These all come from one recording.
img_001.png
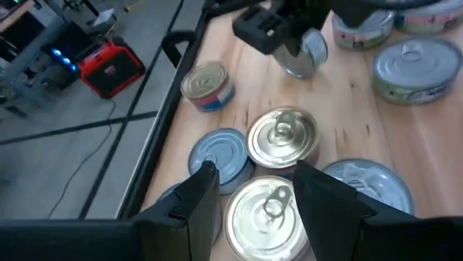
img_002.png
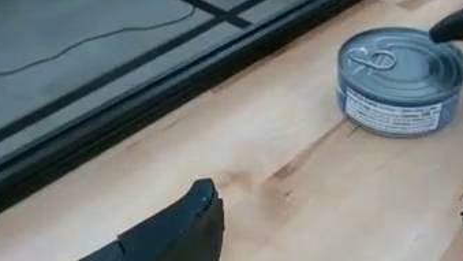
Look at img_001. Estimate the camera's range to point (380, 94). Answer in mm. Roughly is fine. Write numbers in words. Two hundred ninety-eight millimetres
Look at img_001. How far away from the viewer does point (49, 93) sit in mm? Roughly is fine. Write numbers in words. Three thousand eighty-five millimetres
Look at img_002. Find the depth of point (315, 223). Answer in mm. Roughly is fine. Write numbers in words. Two hundred forty-four millimetres
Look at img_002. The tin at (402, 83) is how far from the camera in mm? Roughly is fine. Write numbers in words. Two hundred seventy-five millimetres
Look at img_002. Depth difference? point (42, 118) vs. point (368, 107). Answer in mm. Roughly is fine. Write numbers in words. One thousand five hundred forty-three millimetres
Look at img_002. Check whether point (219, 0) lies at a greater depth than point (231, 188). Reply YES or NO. YES
